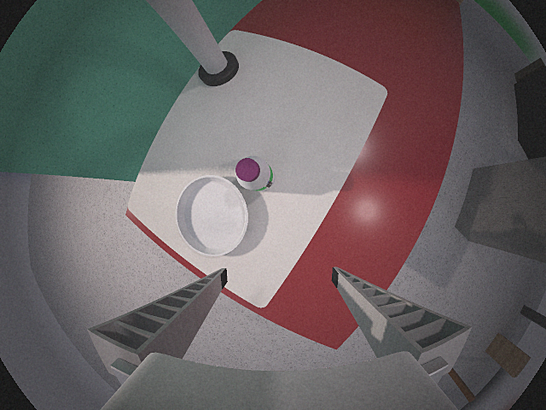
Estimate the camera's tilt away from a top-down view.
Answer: Around 8 deg
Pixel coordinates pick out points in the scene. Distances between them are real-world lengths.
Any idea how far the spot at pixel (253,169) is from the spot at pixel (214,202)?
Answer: Around 14.3 centimeters
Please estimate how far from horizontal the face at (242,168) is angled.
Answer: Around 0 deg
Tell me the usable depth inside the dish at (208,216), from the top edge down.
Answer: Around 1.8 centimeters
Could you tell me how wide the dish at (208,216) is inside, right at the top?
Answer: Around 14.0 centimeters
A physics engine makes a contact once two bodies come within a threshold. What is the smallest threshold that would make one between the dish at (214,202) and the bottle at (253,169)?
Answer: Around 1.6 centimeters
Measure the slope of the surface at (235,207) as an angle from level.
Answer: Around 0 deg
